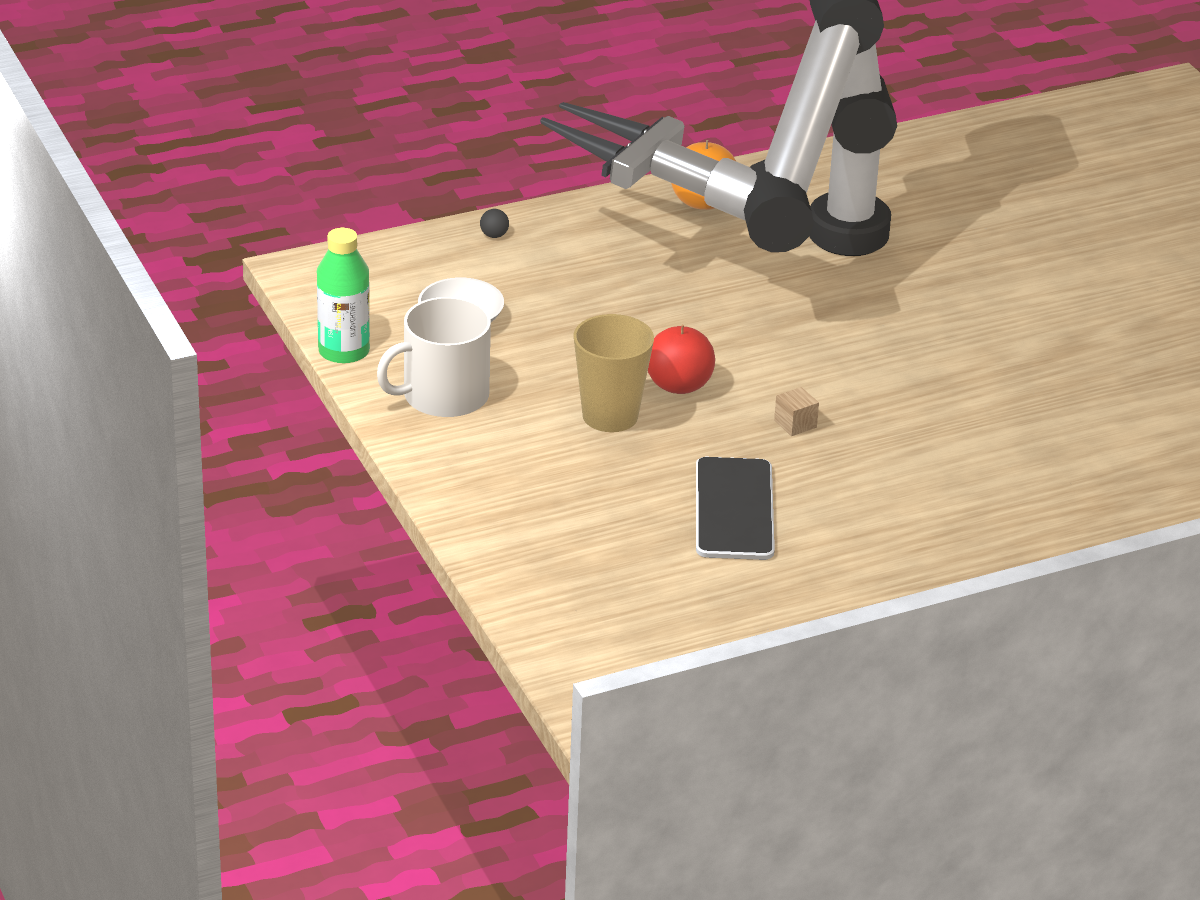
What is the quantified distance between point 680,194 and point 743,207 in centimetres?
25.9

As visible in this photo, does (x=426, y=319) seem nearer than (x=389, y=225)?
Yes

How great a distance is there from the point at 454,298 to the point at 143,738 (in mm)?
704

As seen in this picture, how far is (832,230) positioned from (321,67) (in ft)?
6.10

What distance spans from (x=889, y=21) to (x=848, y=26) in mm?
2047

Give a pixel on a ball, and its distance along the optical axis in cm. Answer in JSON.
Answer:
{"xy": [494, 223], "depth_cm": 362.2}

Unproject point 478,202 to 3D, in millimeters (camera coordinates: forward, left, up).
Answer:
(4992, 183, 372)

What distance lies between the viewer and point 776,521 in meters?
3.25

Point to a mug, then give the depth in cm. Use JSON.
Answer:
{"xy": [443, 357], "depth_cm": 332.7}

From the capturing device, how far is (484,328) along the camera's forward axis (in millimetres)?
3378

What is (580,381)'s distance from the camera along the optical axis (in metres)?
3.34

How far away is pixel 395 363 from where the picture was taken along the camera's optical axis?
3.44m

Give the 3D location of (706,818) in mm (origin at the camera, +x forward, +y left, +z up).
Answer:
(3009, -97, -334)

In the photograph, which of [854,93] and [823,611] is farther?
[854,93]

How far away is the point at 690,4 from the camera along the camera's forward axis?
5513mm

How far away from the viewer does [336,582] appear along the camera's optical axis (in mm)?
4244

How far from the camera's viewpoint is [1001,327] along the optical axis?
3536mm

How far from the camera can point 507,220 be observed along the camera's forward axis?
3.63m
